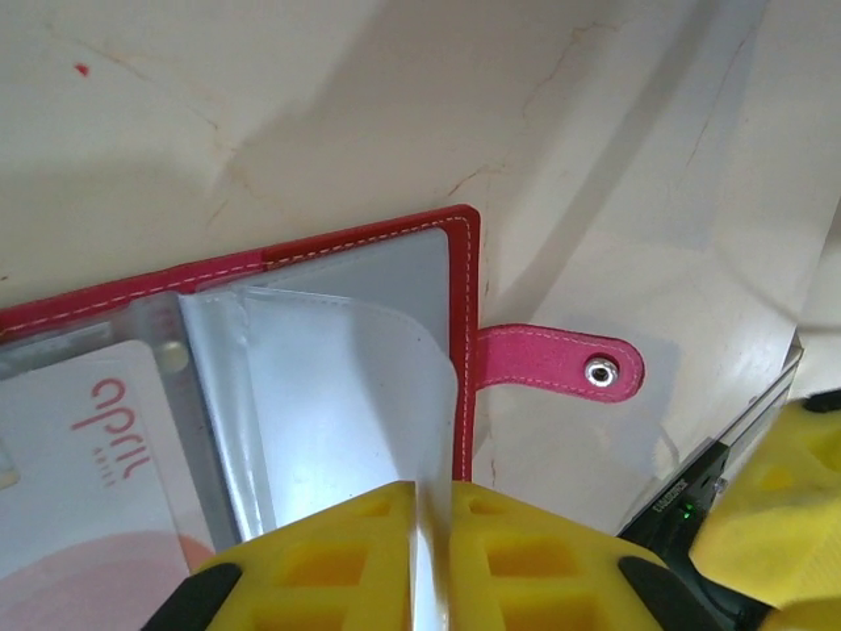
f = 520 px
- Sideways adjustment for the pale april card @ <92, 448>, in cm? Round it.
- My estimate is 6 cm to the left.
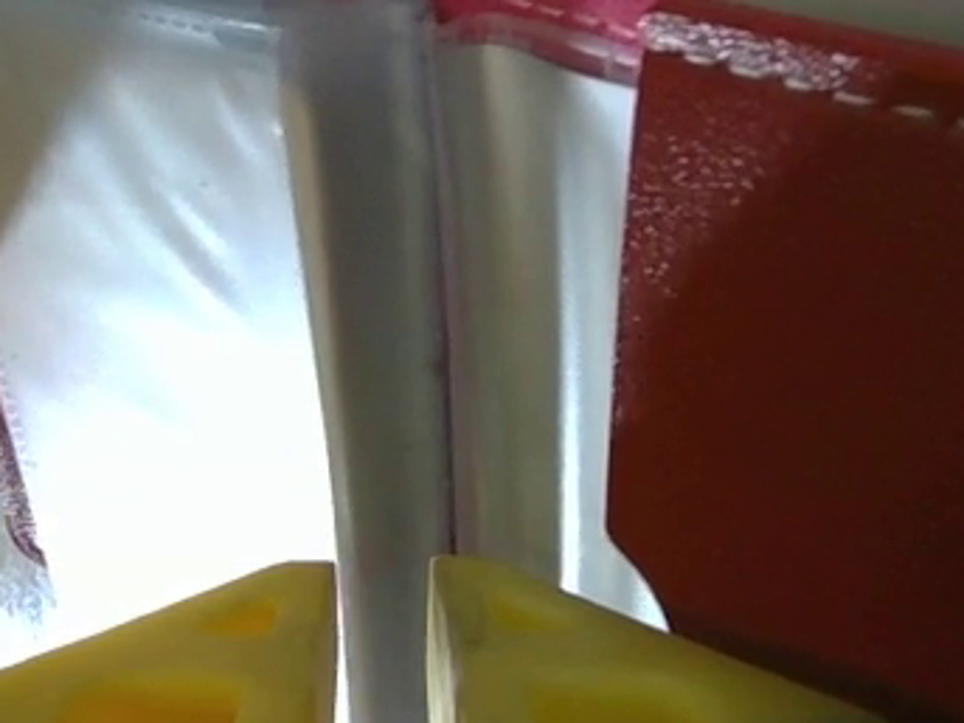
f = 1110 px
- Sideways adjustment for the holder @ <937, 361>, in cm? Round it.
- My estimate is 3 cm to the right.
